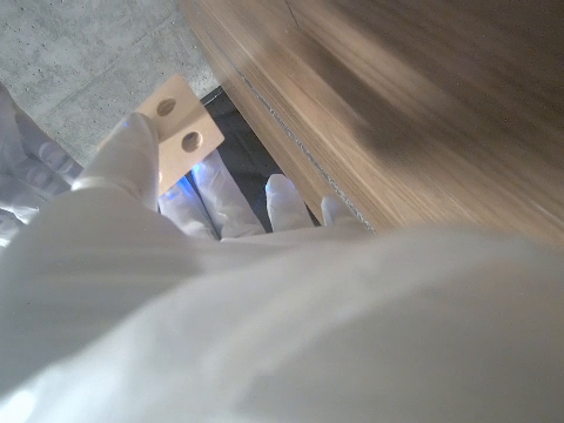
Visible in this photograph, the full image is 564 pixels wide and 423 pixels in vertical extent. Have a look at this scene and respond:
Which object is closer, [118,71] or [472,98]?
[472,98]

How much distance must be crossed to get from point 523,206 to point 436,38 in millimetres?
78

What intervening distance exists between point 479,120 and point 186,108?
0.135 meters

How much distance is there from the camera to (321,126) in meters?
0.285

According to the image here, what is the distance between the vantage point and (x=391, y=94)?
166mm

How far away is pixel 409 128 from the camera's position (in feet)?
0.557

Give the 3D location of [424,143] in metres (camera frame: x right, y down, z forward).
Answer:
(0.080, -0.036, 0.167)

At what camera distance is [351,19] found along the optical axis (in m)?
0.159

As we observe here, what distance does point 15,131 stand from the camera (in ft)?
0.531

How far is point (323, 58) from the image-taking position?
0.680 ft

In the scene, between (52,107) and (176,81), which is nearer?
(176,81)

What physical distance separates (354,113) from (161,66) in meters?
0.755

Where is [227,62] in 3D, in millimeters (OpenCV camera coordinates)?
(-115, -279, 531)

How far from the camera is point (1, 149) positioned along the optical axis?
155 mm

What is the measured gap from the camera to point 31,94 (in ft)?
1.960

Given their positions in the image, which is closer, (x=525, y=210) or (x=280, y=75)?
(x=525, y=210)

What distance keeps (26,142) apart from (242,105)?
0.530 meters

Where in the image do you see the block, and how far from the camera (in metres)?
(180, 126), 0.131 metres
